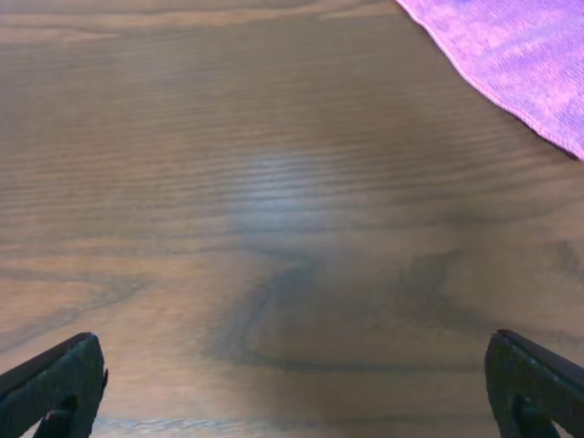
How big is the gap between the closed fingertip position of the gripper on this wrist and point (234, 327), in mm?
97

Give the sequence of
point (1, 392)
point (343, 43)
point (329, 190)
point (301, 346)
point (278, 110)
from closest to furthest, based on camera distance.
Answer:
point (1, 392), point (301, 346), point (329, 190), point (278, 110), point (343, 43)

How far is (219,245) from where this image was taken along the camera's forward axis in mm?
204

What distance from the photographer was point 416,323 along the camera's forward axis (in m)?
0.186

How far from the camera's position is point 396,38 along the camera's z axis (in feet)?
0.872

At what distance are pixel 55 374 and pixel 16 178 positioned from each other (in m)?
0.191

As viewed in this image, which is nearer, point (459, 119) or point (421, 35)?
point (459, 119)

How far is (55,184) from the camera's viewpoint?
221 mm

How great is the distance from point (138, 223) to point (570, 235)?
227 mm

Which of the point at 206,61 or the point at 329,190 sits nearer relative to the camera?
the point at 329,190

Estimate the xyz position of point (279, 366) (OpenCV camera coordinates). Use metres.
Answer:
(-0.006, 0.067, 0.179)

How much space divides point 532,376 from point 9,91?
1.016ft

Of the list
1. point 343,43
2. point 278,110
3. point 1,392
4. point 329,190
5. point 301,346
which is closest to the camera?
point 1,392

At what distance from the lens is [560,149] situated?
0.743 feet

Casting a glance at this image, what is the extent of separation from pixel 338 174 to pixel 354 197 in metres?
0.017

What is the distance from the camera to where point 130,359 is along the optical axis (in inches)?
7.12

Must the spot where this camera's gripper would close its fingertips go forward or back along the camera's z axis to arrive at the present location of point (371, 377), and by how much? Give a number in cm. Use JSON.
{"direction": "forward", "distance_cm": 8.2}

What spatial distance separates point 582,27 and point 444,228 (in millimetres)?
171

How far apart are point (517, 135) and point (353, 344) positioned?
0.157 m

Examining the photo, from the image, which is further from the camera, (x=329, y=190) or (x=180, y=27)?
(x=180, y=27)

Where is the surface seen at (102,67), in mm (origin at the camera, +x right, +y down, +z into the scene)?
(-125, -101, 259)

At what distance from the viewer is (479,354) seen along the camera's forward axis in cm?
18.0

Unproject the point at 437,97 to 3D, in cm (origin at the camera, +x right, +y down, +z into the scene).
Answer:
(9.0, -7.5, 24.3)

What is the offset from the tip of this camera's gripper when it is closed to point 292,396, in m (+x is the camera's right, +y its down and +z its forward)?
(0.001, 0.043, 0.078)

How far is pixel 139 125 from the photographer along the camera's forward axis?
0.237m

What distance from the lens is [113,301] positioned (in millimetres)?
192

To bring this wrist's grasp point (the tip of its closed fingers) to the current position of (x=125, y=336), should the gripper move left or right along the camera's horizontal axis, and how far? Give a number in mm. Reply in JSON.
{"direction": "left", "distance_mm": 77}
